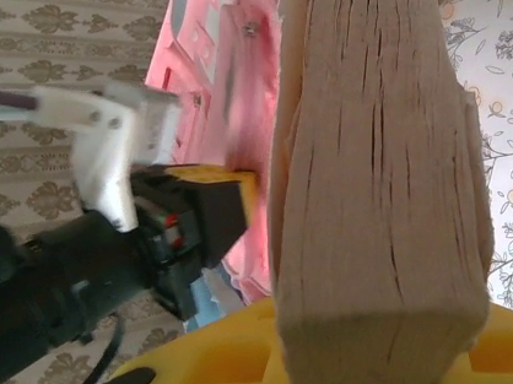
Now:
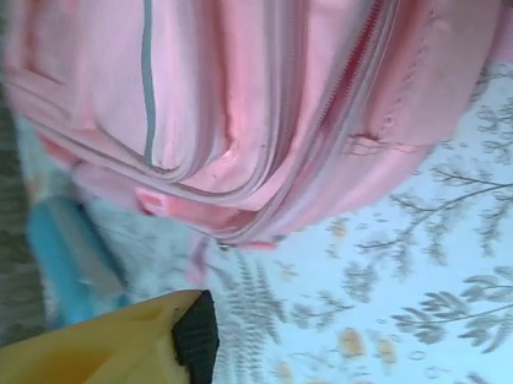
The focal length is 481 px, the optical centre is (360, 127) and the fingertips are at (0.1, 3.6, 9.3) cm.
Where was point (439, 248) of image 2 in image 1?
[512, 295]
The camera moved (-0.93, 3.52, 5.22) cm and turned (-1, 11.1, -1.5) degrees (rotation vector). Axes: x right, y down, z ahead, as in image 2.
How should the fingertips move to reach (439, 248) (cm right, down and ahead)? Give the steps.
In image 1: (512, 295)
Lens distortion: small
Without the rotation = (512, 295) rotated by (1, -11.1, 1.5) degrees = (410, 282)
Parallax in y = 282 - 248 = 34 px
Pixels from centre = 282 - 127 = 155 px
Depth = (focal length * move down - pixels from centre * move ahead) / parallax = (481 * 3.52 - 155 * 5.22) / 34 = (1693.12 - 809.1) / 34 = 884.02 / 34 = 26.0 cm
Right of the camera = (x - centre x) * depth / focal length = (439 - 360) * 26.0 / 481 = 4.3 cm
Down from the camera = (y - centre y) * depth / focal length = (248 - 127) * 26.0 / 481 = 6.5 cm
From the fingertips = (right, down, depth) - fingertips = (4.3, 6.5, 26.0) - (0.1, 3.6, 9.3) = (4.2, 2.9, 16.7) cm
Is that point where the fingertips would close? no
